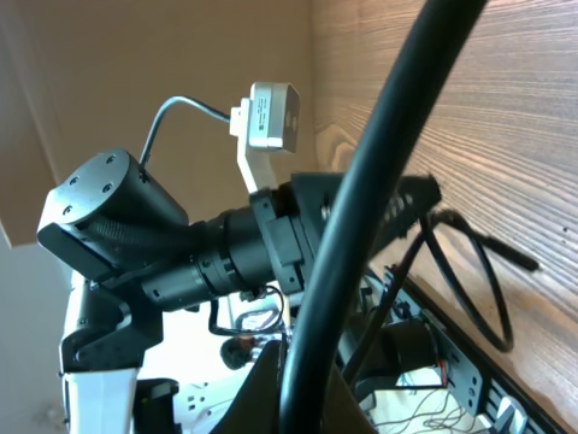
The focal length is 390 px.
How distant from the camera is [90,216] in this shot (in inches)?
8.53

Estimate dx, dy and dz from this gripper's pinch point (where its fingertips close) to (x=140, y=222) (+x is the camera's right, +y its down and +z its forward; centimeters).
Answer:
(-9.0, -3.1, 13.8)

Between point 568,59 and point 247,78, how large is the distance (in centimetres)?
66.4

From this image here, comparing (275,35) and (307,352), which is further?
(275,35)

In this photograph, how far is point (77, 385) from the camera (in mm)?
307

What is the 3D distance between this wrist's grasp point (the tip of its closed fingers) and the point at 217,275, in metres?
0.17

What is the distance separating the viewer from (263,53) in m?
0.83

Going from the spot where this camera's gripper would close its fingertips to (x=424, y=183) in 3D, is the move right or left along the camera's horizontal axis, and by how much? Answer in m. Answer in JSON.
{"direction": "right", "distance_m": 0.070}

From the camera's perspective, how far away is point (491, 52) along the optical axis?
1.184 ft

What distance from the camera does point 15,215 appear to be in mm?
899

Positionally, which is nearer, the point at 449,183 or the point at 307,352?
the point at 307,352

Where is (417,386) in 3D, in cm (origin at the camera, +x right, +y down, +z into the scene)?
(16.1, 21.2, 48.4)

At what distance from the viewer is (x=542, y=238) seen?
0.34m

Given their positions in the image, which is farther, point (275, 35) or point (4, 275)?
point (4, 275)

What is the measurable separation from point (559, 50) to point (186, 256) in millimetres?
320

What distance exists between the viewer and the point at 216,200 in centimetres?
95.0

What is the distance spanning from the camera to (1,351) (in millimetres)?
3357

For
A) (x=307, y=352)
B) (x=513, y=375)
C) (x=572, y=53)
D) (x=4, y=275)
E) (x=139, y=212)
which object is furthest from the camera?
(x=4, y=275)

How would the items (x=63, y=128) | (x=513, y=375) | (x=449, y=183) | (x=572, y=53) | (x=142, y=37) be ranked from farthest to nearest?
1. (x=63, y=128)
2. (x=142, y=37)
3. (x=449, y=183)
4. (x=513, y=375)
5. (x=572, y=53)

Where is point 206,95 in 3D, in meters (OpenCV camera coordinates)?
(-0.178, -0.263, 0.850)

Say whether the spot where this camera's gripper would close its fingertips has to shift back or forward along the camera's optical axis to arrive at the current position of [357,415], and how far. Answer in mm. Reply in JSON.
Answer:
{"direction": "back", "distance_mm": 36}

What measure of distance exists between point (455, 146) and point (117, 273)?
0.37 m

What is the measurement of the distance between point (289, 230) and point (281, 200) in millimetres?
20

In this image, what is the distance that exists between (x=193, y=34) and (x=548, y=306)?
77.4 cm

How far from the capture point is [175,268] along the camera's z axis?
10.30 inches

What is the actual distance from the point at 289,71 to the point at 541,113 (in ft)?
2.05

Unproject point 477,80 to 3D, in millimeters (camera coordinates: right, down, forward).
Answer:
(190, -137, 386)
